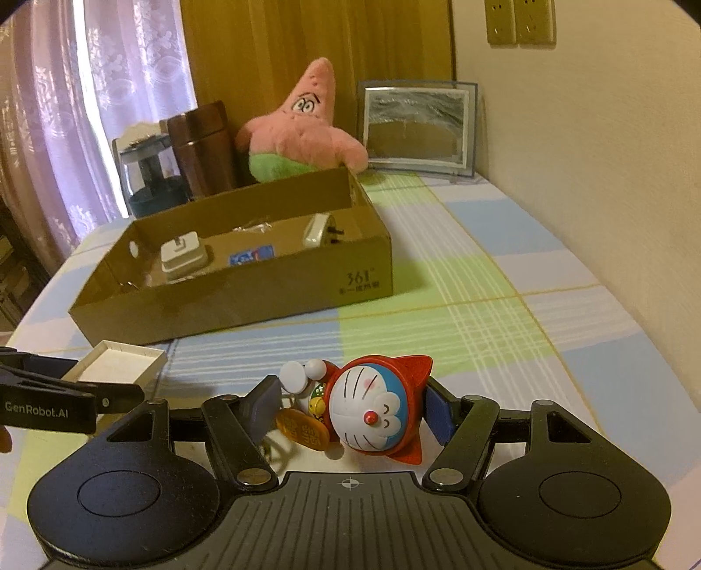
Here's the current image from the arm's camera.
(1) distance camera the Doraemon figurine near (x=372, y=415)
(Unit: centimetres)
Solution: 10.9
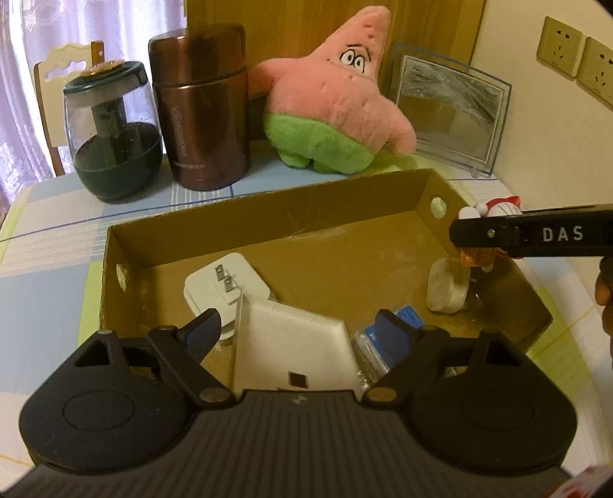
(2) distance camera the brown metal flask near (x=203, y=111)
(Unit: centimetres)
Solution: 27.0
